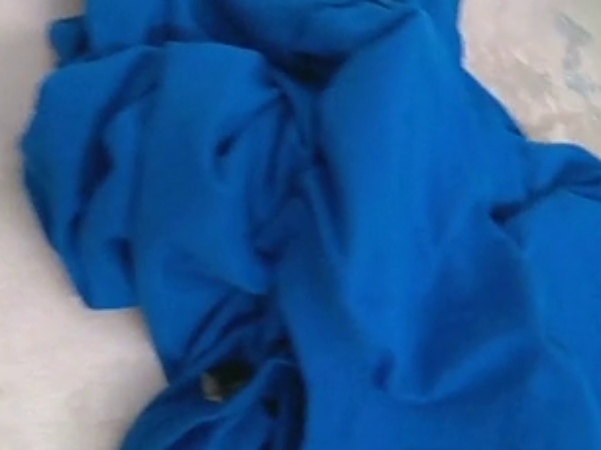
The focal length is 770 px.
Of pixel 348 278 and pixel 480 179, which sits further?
pixel 480 179

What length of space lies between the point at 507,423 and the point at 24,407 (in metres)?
0.17

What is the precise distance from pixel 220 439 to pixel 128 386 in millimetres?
43

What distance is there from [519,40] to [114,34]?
0.876ft

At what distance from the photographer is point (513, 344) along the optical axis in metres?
0.29

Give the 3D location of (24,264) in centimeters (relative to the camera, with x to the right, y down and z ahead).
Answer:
(-10.1, 1.4, 27.2)

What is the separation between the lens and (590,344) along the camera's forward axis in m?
0.35

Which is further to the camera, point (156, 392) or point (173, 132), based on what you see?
point (156, 392)

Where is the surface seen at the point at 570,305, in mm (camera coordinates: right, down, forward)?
(115, 34, 346)

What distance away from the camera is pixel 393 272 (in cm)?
25.7

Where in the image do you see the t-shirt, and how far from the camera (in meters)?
(389, 323), 0.257 meters

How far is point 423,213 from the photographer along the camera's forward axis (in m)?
0.28

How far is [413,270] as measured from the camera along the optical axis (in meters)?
0.27

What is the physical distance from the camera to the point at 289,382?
0.873 ft

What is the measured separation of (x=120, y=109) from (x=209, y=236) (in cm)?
5.7

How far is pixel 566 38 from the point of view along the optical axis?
0.48 meters

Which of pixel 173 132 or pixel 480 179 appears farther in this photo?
pixel 480 179

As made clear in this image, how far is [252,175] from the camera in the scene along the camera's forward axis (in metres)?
0.27
